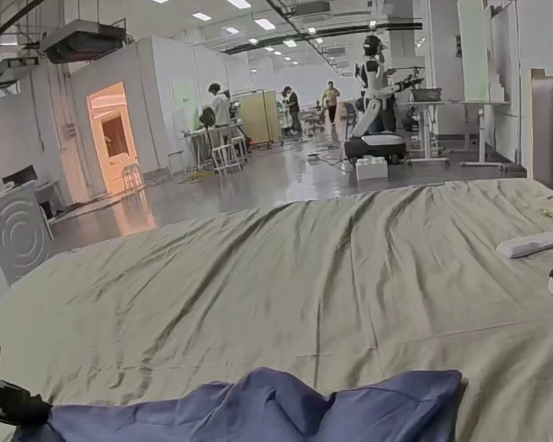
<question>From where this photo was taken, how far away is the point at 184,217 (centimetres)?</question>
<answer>Approximately 391.6 centimetres.</answer>
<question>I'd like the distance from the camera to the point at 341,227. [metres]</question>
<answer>Approximately 0.838 metres.</answer>
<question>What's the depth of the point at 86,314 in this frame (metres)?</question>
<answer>Approximately 0.723 metres.</answer>
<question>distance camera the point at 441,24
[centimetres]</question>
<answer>Approximately 495.0 centimetres.</answer>
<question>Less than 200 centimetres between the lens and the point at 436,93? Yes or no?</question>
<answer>No.</answer>
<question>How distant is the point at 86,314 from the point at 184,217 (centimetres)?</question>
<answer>Approximately 325.4 centimetres.</answer>
